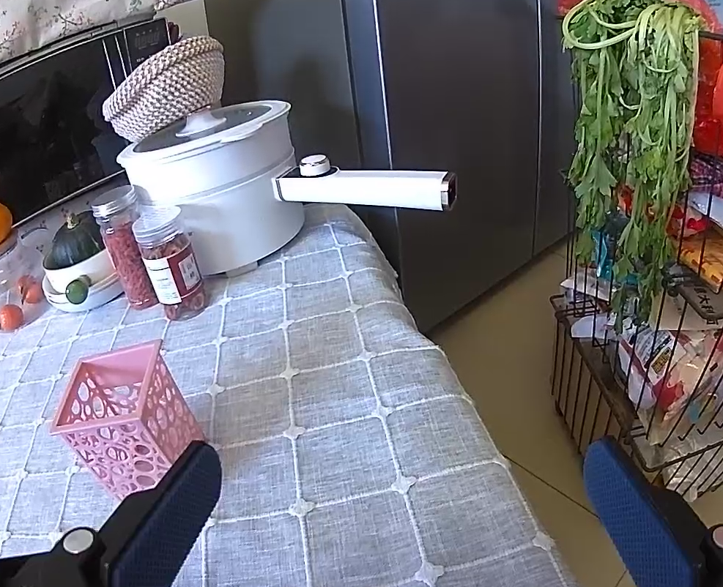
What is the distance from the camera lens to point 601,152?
289 millimetres

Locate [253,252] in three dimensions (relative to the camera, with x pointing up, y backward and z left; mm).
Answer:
(52, -557, 137)

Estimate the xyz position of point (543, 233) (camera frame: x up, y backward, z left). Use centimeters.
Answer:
(15.0, -101.9, -43.6)

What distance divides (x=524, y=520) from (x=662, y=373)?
0.697 ft

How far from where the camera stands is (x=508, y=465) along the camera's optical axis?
291 millimetres

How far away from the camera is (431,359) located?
39.8 centimetres

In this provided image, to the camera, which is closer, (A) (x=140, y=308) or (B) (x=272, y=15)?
(A) (x=140, y=308)

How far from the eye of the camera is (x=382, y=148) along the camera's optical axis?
0.639 meters

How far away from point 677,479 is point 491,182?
0.605 metres

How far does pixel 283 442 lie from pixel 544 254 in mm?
954

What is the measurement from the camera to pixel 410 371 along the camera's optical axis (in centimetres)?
38.3

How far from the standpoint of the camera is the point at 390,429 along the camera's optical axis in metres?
0.331

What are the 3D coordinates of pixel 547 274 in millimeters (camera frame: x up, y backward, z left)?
(51, -1026, -448)

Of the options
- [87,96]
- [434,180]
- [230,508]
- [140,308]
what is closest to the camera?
[230,508]

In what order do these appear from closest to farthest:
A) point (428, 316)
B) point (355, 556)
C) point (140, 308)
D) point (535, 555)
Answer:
1. point (535, 555)
2. point (355, 556)
3. point (140, 308)
4. point (428, 316)

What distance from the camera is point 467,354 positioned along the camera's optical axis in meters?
0.841

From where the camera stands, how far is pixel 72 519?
28.6cm

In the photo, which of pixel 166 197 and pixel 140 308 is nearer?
pixel 166 197

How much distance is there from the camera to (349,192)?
50.2cm

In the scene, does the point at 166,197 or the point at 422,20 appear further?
the point at 422,20

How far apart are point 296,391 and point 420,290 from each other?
0.448 metres

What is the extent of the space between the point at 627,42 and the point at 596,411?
42.3 cm

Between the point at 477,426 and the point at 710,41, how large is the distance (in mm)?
328
